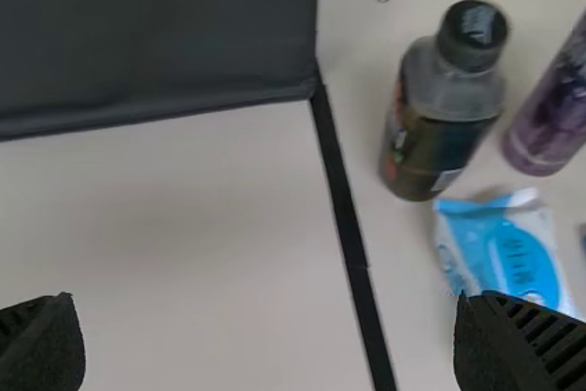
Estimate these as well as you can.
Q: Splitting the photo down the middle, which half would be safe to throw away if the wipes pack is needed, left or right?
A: left
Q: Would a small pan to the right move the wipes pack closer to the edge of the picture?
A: no
